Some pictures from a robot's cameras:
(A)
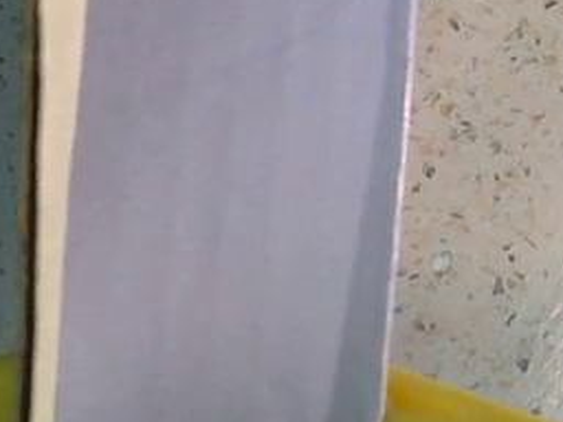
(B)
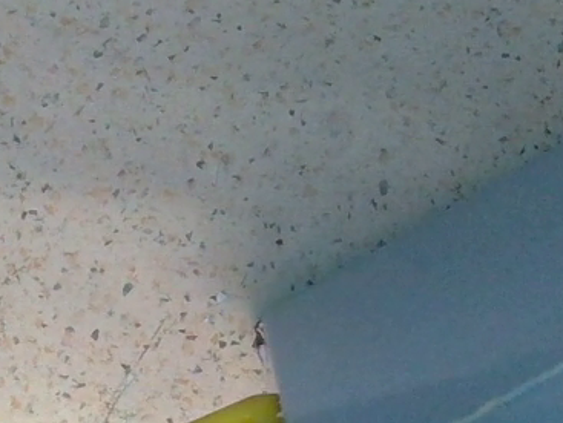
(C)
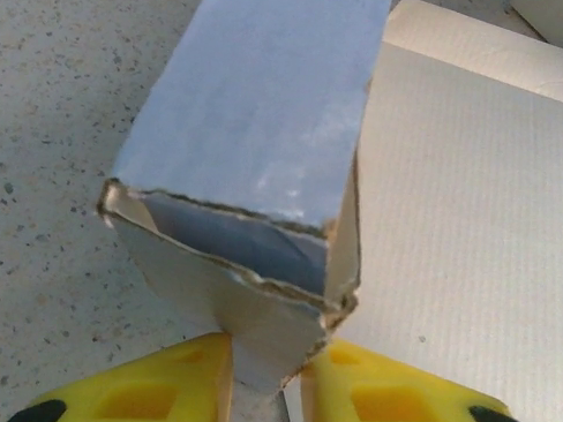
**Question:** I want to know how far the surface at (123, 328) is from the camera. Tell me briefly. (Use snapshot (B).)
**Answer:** 8.0 inches from the camera.

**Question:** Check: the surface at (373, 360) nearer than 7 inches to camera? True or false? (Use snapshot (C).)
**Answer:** true

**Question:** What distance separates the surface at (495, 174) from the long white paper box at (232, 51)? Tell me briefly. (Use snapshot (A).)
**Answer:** 5.7 inches

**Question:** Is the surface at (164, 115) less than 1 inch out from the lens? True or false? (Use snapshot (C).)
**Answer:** false

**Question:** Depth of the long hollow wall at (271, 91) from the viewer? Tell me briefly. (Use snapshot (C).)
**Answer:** It's about 2.4 inches away.

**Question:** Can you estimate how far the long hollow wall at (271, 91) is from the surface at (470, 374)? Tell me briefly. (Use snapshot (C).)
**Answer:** 6.6 inches

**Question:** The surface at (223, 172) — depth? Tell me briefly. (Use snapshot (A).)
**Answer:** Somewhere near 2.7 inches.

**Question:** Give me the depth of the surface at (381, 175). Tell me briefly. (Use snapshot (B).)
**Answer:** I'd estimate 8.3 inches.

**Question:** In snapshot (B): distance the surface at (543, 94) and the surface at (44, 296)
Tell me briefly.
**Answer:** Around 7.5 inches, point to point.

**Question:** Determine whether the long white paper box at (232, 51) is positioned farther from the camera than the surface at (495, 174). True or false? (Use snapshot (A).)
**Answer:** false

